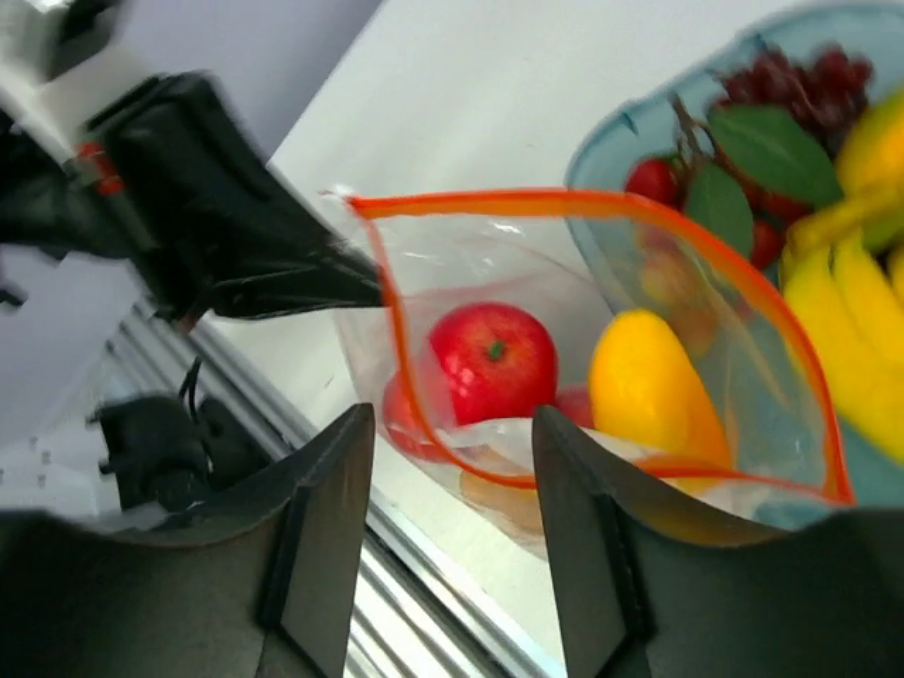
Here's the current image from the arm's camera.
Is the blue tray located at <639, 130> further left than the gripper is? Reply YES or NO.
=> NO
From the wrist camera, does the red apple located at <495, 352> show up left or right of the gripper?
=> Right
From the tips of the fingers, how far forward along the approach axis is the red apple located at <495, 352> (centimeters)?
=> Roughly 9.8 cm
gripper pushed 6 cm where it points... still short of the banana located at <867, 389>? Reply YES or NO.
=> YES
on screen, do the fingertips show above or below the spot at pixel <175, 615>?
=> Above
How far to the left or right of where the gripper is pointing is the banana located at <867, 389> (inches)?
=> 9.3 in to the right
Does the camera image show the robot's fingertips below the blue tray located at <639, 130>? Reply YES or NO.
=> YES
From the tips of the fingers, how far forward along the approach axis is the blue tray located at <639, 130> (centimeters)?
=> Roughly 29.8 cm
